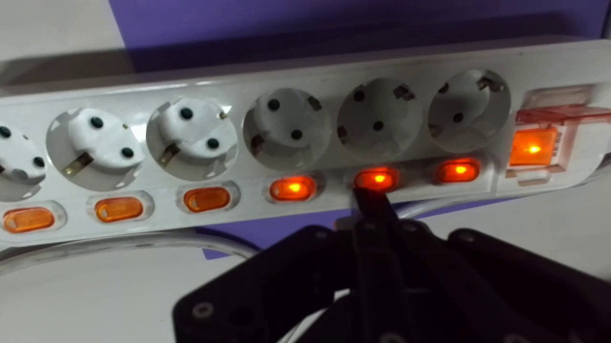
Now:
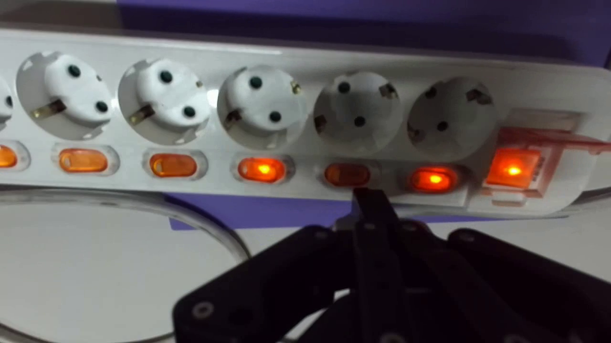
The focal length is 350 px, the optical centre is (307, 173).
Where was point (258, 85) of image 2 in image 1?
[277, 107]
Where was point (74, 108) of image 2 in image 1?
[100, 158]
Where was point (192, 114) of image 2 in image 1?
[215, 145]
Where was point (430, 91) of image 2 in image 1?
[444, 86]
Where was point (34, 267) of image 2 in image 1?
[75, 320]
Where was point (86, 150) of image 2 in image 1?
[121, 198]
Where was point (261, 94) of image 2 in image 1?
[280, 115]
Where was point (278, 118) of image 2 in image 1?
[299, 135]
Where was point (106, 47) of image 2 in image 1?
[130, 96]
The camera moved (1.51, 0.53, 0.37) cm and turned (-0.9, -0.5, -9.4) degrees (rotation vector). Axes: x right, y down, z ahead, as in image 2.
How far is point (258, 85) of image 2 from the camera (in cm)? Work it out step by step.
Match in image 1: (277, 107)
Lens distortion: small
Corrected for the turn = (277, 107) rotated by (0.9, 0.5, 9.4) degrees = (292, 98)
Shift in x = 292 - 258 = 34 px
Pixels from centre = 292 - 307 = -15 px
Depth = (focal length * move right - pixels from centre * move ahead) / shift = (350 * 1.51 - (-15) * 0.37) / 34 = (528.5 - (-5.55)) / 34 = 534.05 / 34 = 15.7 cm
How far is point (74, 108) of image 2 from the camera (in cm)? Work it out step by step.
Match in image 1: (100, 158)
Lens distortion: small
Corrected for the turn = (100, 158) rotated by (0.9, 0.5, 9.4) degrees = (109, 119)
Shift in x = 109 - 74 = 35 px
Pixels from centre = 109 - 307 = -198 px
Depth = (focal length * move right - pixels from centre * move ahead) / shift = (350 * 1.51 - (-198) * 0.37) / 35 = (528.5 - (-73.26)) / 35 = 601.76 / 35 = 17.2 cm
